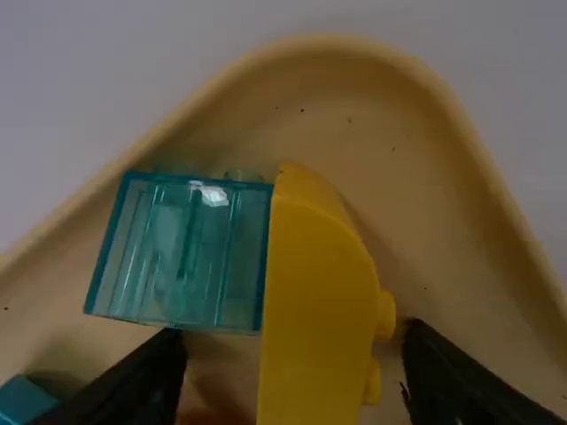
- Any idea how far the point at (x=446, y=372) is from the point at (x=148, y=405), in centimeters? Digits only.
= 6.4
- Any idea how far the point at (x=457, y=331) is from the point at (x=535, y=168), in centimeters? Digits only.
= 4.8
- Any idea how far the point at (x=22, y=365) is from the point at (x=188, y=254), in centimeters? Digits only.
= 7.9
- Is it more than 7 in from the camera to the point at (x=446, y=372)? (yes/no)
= no
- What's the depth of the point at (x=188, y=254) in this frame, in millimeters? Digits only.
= 71
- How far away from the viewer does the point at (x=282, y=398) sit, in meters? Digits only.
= 0.068
